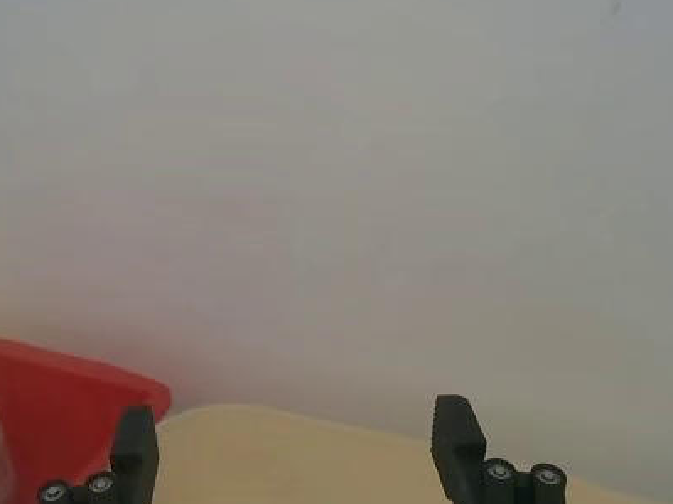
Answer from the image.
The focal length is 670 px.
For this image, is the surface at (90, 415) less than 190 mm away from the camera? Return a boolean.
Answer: False
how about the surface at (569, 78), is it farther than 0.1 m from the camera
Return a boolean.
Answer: True
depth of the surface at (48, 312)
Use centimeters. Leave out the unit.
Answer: 51.0
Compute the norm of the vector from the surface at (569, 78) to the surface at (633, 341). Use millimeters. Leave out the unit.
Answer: 134
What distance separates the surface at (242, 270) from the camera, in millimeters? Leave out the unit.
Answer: 419
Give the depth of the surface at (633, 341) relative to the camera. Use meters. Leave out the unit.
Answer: 0.340
